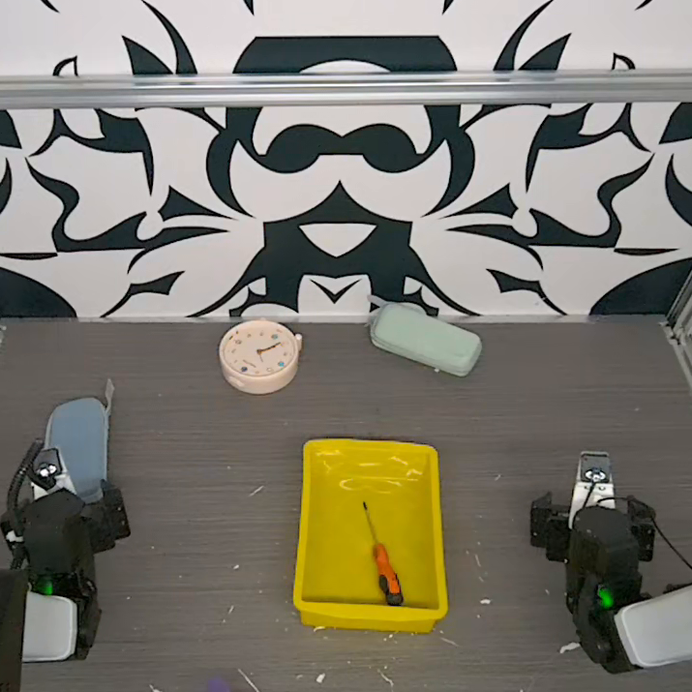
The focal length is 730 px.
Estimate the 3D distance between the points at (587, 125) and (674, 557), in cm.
59.2
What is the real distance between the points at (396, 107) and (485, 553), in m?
0.61
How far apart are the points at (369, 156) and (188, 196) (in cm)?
27.7
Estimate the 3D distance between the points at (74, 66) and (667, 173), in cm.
84.7
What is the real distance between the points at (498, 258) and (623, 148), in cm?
24.0
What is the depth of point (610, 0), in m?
0.89
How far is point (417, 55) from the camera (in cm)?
94.2
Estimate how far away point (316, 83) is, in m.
0.96
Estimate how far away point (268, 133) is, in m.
1.03
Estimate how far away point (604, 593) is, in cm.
74.8
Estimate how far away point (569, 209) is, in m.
1.12
